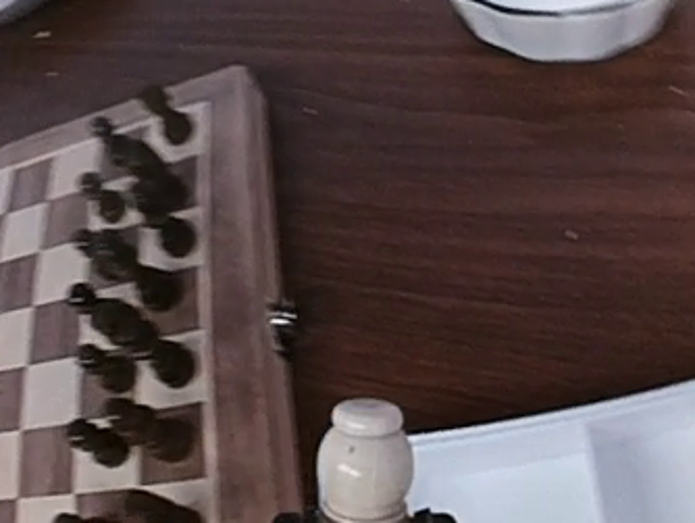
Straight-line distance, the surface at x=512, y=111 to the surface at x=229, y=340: 164 mm.
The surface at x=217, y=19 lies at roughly 414 mm from the camera.
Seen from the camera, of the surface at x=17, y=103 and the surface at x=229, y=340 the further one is the surface at x=17, y=103.
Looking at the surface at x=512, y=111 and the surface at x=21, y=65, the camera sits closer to the surface at x=512, y=111.
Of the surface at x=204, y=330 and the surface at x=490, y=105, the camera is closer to the surface at x=204, y=330.
